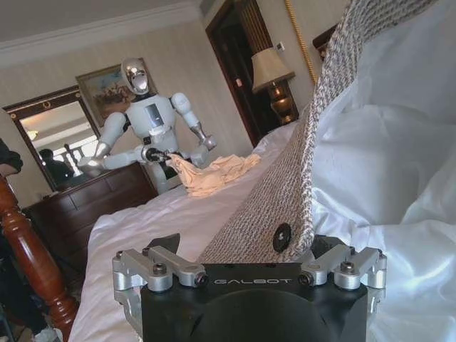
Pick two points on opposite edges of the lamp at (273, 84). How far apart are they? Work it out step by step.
Real size ~ 56.6 cm
Endpoints: (273, 48), (273, 110)
Size in pixels = 110 - 48 = 62 px
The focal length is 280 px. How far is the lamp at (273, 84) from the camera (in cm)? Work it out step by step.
Distance from the camera = focal length * real size / size in pixels = 280 * 56.6 / 62 = 255.6 cm
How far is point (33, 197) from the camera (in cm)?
293.5
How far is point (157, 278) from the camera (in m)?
0.135
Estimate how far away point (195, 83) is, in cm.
373.7
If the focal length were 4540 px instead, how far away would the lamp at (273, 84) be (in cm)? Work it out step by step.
Distance from the camera = focal length * real size / size in pixels = 4540 * 56.6 / 62 = 4144.6 cm
